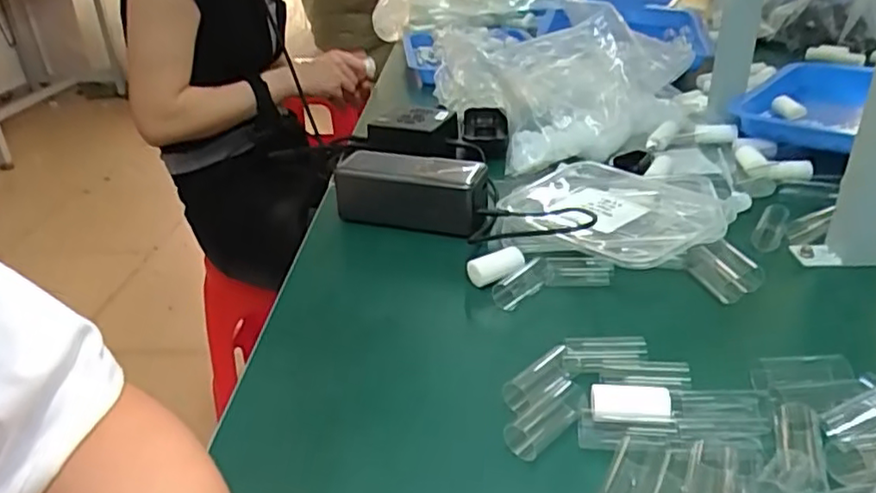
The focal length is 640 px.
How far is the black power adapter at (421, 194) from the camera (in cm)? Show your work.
Edges: (333, 182), (487, 200)
Actual size ≈ 13.7 cm
Apparent size = √((487 - 333)² + (200 - 182)²) = 155 px
Distance = focal length · actual size / apparent size = 640 · 13.7 / 155 = 56.6 cm
